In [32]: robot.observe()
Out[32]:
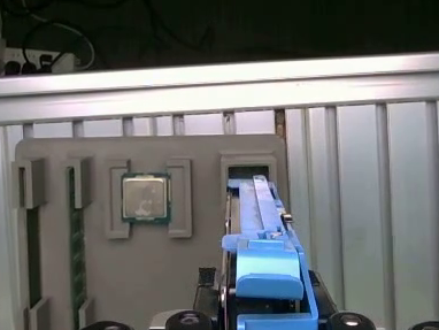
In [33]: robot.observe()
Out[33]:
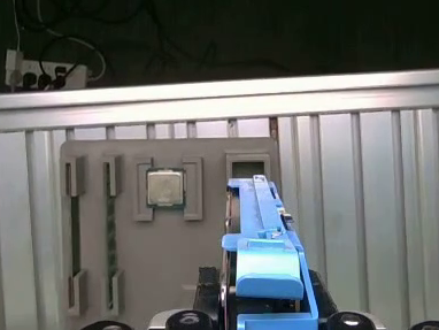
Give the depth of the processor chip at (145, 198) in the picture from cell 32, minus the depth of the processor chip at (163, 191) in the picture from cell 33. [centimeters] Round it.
-9cm
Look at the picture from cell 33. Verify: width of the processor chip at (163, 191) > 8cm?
no
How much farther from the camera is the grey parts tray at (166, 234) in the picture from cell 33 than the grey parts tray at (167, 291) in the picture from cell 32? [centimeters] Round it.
8cm
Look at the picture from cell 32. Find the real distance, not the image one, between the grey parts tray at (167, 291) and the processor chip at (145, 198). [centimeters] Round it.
8cm
